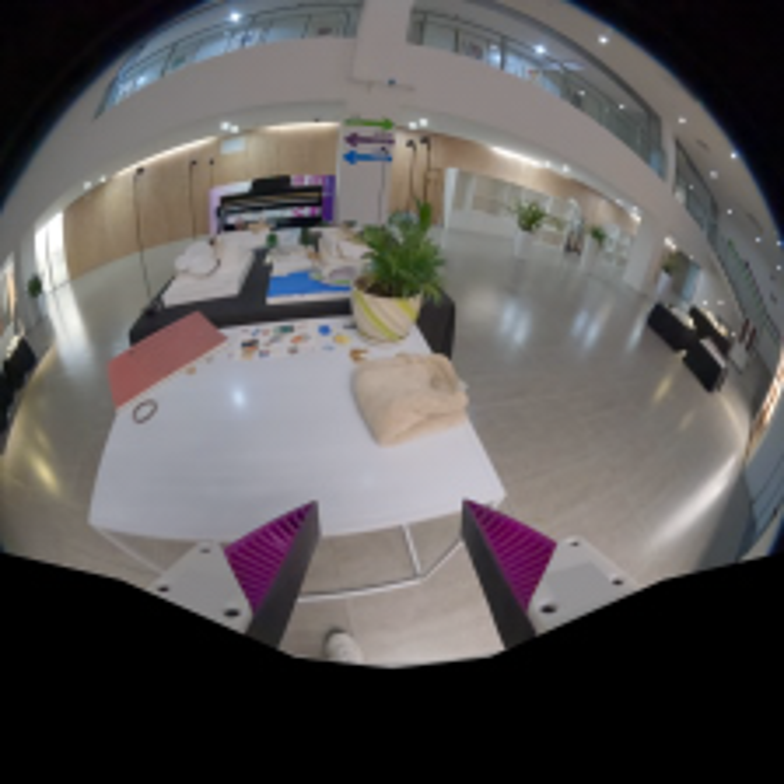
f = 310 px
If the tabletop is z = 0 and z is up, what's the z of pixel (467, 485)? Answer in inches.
0.0 in
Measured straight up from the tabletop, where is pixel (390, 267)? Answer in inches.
8.3 in
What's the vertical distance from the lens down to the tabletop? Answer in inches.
17.8 in
